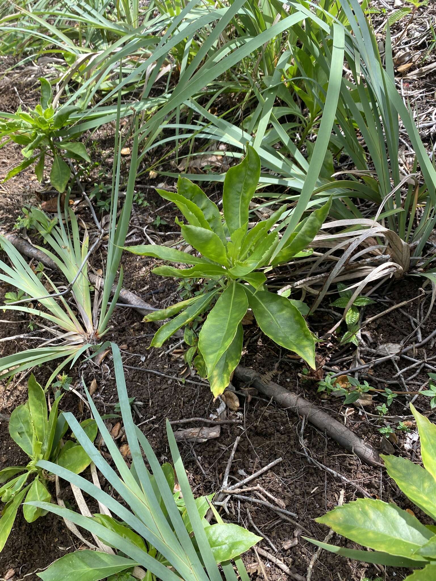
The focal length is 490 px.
- the small rosette plant @ (232, 273) rearward offset from the green leaf @ (368, 555): 0.113 m.
- depth of the small stick @ (203, 420): 0.631 m.
- farther one between the fallen branch and the broad serrated leaf @ (378, 526): The fallen branch.
- the small seedling @ (350, 312) depth from viewpoint: 0.627 m.
- the surface at (272, 456) observed depth: 0.592 m.
- the surface at (410, 91) vs the surface at (315, 393) nearer: The surface at (315, 393).
- the surface at (21, 465) depth (from camera): 0.665 m.
